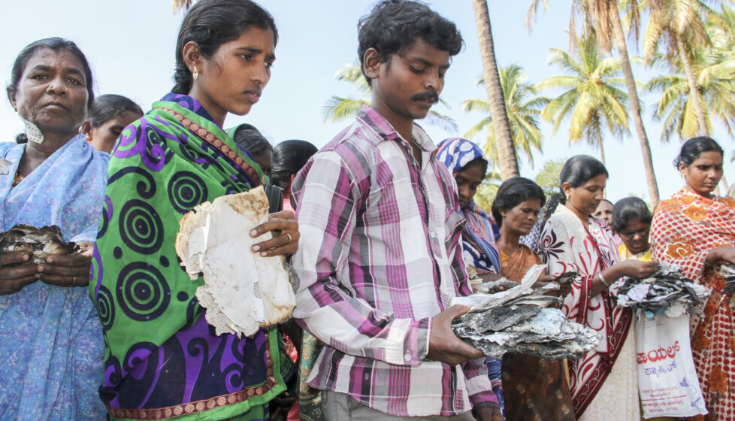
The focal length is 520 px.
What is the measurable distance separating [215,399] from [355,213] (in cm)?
64

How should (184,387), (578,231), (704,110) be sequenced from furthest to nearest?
1. (704,110)
2. (578,231)
3. (184,387)

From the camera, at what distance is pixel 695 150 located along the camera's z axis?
444cm

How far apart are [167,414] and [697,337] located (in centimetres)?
431

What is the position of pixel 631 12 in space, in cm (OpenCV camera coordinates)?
(896, -672, 1770)

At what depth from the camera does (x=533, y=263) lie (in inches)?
142

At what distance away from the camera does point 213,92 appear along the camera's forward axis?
1763mm

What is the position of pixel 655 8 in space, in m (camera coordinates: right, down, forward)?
(9.52, -6.66, 17.23)

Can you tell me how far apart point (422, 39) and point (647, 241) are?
4603 mm

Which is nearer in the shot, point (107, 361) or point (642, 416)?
point (107, 361)

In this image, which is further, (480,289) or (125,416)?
(480,289)

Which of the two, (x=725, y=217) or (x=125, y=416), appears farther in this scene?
(x=725, y=217)

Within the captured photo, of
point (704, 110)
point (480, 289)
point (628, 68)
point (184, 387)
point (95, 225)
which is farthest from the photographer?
point (704, 110)

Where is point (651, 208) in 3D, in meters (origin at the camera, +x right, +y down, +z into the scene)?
(11.65, -0.08, 21.38)

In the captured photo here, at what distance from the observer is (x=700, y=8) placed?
21188mm

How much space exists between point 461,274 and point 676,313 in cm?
256

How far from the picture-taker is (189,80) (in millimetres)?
1868

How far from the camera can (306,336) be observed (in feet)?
6.81

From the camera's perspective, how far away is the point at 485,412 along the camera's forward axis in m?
1.83

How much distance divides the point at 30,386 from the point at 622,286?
3.56m

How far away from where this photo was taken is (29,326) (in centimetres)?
161

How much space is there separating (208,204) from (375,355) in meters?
0.60

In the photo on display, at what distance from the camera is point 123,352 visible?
4.41ft
